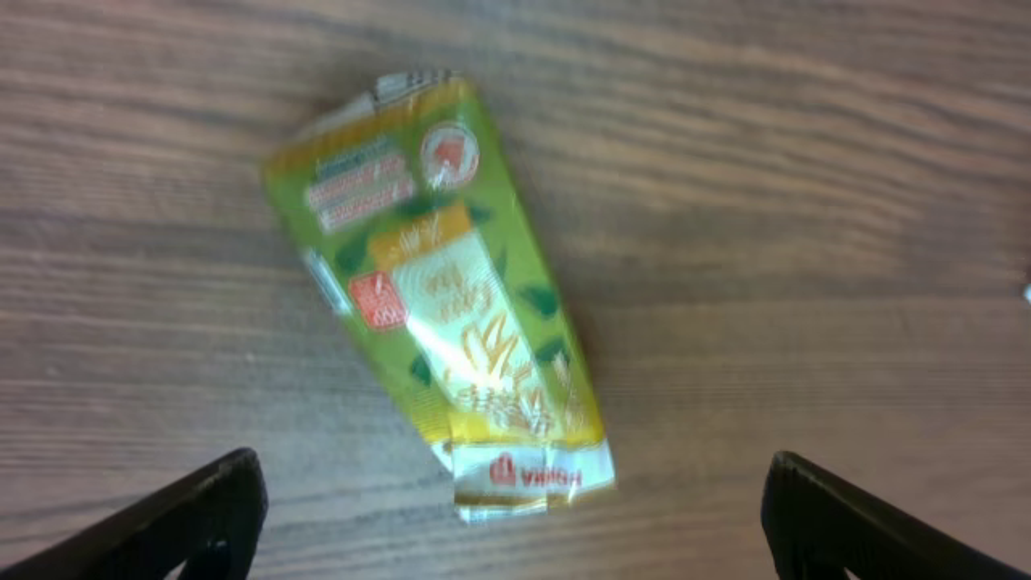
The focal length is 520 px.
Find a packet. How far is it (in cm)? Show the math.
Location: (389, 184)
Opposite edges: (365, 351), (542, 258)
Span in pixels = √((542 − 365)² + (351 − 258)²) = 200 px
Physical span ≈ 5.4 cm
Distance from the camera = focal length × physical span ÷ span in pixels = 520 × 5.4 ÷ 200 = 14.0 cm
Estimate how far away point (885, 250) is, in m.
0.202
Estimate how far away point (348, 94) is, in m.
0.155
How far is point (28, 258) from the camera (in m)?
0.154
